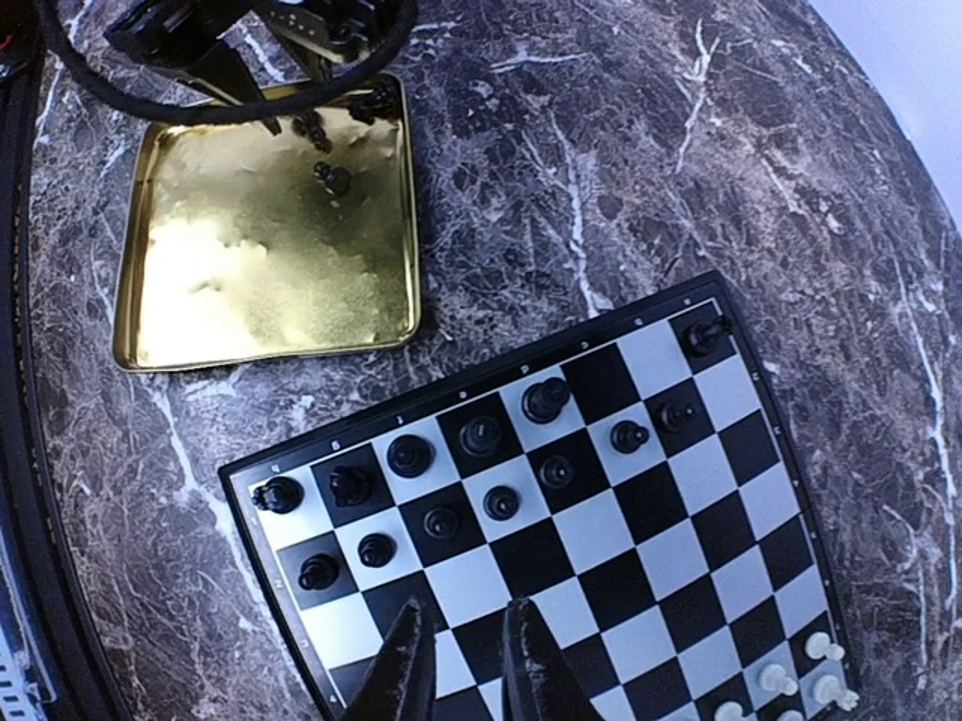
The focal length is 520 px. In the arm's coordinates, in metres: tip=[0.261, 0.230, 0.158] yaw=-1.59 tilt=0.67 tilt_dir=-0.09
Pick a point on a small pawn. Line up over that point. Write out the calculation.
Small pawn: at (819, 646)
Spot straight below the gripper: (455, 542)
Error right in the image ~ 0.201 m
Error up in the image ~ -0.079 m
Image right, in the arm's axes = (cos(yaw), sin(yaw)) = (cos(-1.59), sin(-1.59)) = (-0.019, -1.000)
Image up, in the arm's axes = (-sin(yaw), cos(yaw)) = (1.000, -0.019)
Move = error right * image right + error up * image up = 0.201 * (-0.019, -1.000) + (-0.079) * (1.000, -0.019) = (-0.083, -0.199) m
Goal = tip + move = (0.261, 0.230) + (-0.083, -0.199) = (0.178, 0.031) m
Length of the move = sqrt((-0.083)**2 + (-0.199)**2) = 0.216 m
Already lined up (within 0.02 m)? 0.216 >= 0.02, so no
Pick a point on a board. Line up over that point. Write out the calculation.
Board: at (669, 562)
Spot straight below the gripper: (455, 542)
Error right in the image ~ 0.103 m
Error up in the image ~ -0.015 m
Image right, in the arm's axes = (cos(yaw), sin(yaw)) = (cos(-1.59), sin(-1.59)) = (-0.019, -1.000)
Image up, in the arm's axes = (-sin(yaw), cos(yaw)) = (1.000, -0.019)
Move = error right * image right + error up * image up = 0.103 * (-0.019, -1.000) + (-0.015) * (1.000, -0.019) = (-0.017, -0.103) m
Goal = tip + move = (0.261, 0.230) + (-0.017, -0.103) = (0.244, 0.127) m
Length of the move = sqrt((-0.017)**2 + (-0.103)**2) = 0.104 m
Already lined up (within 0.02 m)? 0.104 >= 0.02, so no
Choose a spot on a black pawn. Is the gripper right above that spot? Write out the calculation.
Black pawn: at (543, 401)
Spot straight below the gripper: (455, 542)
Error right in the image ~ 0.039 m
Error up in the image ~ 0.063 m
Image right, in the arm's axes = (cos(yaw), sin(yaw)) = (cos(-1.59), sin(-1.59)) = (-0.019, -1.000)
Image up, in the arm's axes = (-sin(yaw), cos(yaw)) = (1.000, -0.019)
Move = error right * image right + error up * image up = 0.039 * (-0.019, -1.000) + 0.063 * (1.000, -0.019) = (0.062, -0.040) m
Goal = tip + move = (0.261, 0.230) + (0.062, -0.040) = (0.323, 0.190) m
Length of the move = sqrt(0.062**2 + (-0.040)**2) = 0.074 m
Lined up (within 0.02 m)? 0.074 >= 0.02, so no
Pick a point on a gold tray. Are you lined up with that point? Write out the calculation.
Gold tray: at (248, 263)
Spot straight below the gripper: (455, 542)
Error right in the image ~ -0.114 m
Error up in the image ~ 0.142 m
Image right, in the arm's axes = (cos(yaw), sin(yaw)) = (cos(-1.59), sin(-1.59)) = (-0.019, -1.000)
Image up, in the arm's axes = (-sin(yaw), cos(yaw)) = (1.000, -0.019)
Move = error right * image right + error up * image up = -0.114 * (-0.019, -1.000) + 0.142 * (1.000, -0.019) = (0.144, 0.111) m
Goal = tip + move = (0.261, 0.230) + (0.144, 0.111) = (0.405, 0.341) m
Length of the move = sqrt(0.144**2 + 0.111**2) = 0.182 m
Lined up (within 0.02 m)? 0.182 >= 0.02, so no
